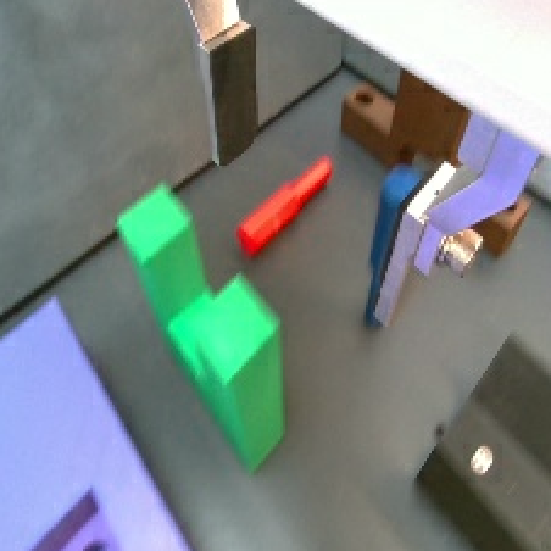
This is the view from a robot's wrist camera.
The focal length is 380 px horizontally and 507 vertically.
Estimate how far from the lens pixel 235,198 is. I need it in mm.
360
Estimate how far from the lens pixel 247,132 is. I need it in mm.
145
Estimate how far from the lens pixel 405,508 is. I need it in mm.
226
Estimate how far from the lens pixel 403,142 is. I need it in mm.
339
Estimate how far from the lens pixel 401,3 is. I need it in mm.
71
